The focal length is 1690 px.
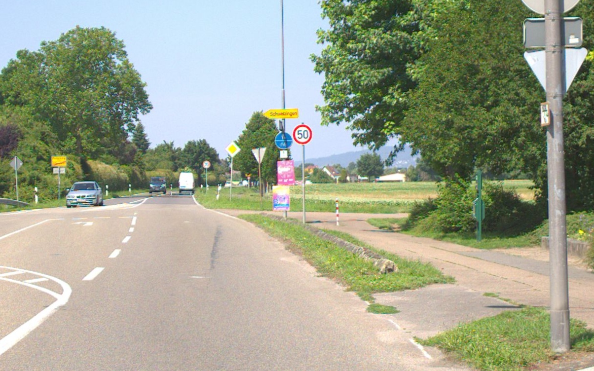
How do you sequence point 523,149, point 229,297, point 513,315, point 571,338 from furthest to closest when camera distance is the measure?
point 523,149
point 229,297
point 513,315
point 571,338

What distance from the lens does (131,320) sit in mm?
17598

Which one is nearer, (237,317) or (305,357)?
(305,357)

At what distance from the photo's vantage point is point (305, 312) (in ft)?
62.0

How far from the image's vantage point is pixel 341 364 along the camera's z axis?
46.5 ft

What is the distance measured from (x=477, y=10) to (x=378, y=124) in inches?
293

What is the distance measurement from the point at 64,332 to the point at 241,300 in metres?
4.43

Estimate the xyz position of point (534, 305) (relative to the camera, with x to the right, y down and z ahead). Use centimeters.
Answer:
(275, 137, 1962)

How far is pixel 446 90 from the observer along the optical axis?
1691 inches

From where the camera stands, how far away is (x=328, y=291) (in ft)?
71.2

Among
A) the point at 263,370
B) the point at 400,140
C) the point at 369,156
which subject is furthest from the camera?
the point at 400,140

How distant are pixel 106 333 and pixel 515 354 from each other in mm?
4311

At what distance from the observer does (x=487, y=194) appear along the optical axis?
161 feet

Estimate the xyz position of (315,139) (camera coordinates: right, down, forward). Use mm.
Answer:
(531, -1291, 48379)

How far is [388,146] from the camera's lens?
53910mm

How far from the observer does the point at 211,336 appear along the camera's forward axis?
52.8ft

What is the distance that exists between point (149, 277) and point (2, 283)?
2307 millimetres

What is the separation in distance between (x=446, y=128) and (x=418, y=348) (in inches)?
1085

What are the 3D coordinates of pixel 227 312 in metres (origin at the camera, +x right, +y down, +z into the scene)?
(-0.78, 1.40, 18.79)

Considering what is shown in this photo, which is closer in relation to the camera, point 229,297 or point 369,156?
point 229,297

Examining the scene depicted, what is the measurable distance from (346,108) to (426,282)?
30382 mm

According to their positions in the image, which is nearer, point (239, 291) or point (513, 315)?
point (513, 315)

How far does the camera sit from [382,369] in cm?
1402
